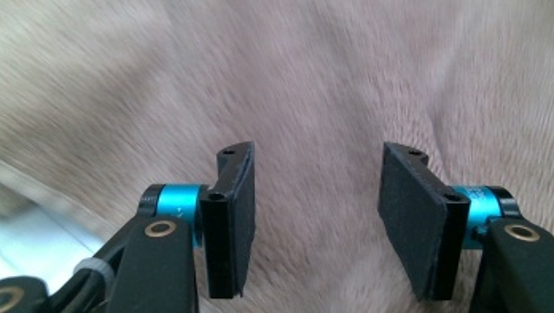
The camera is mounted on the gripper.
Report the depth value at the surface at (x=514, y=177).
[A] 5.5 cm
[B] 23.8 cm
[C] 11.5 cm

C

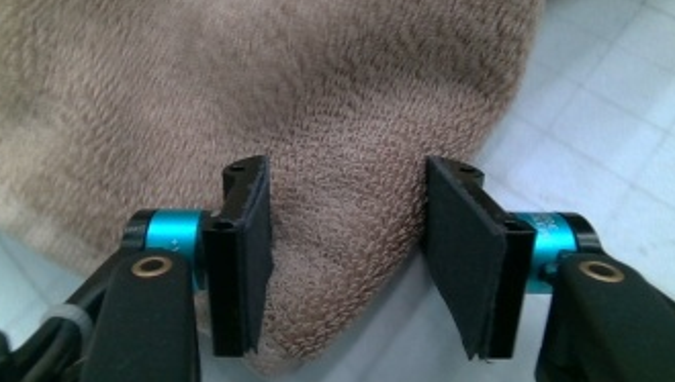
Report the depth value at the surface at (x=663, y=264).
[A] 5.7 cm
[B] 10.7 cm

B

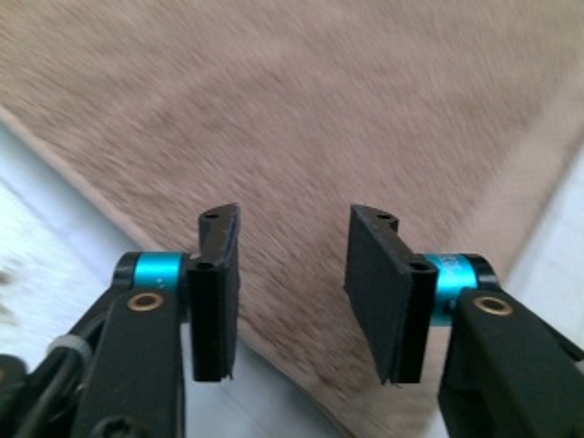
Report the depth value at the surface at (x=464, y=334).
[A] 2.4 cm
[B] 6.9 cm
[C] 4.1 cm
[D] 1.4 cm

B

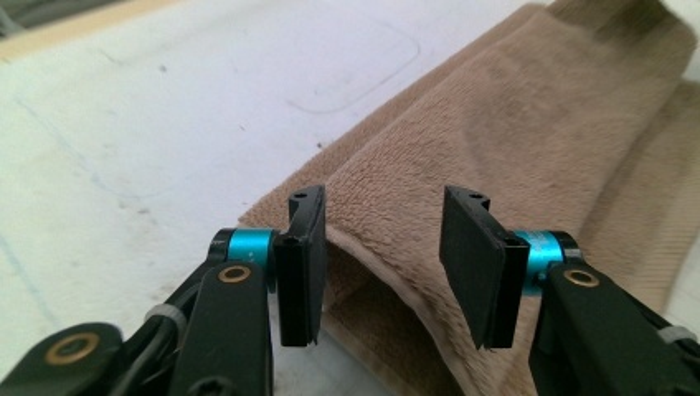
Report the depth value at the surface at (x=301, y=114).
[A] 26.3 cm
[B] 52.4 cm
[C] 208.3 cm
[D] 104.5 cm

A

